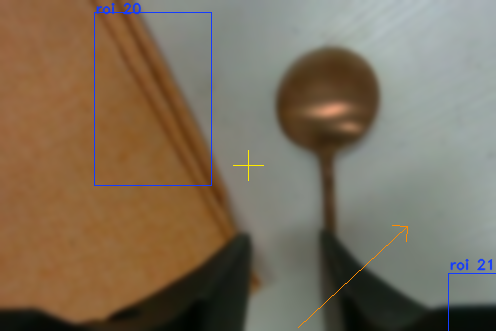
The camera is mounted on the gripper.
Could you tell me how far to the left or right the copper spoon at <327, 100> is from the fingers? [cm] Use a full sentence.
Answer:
Measured left/right from the fingertips, the copper spoon at <327, 100> sits 1.8cm to the right.
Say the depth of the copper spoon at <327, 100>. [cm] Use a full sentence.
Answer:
The range from the camera to the copper spoon at <327, 100> is 16.5cm.
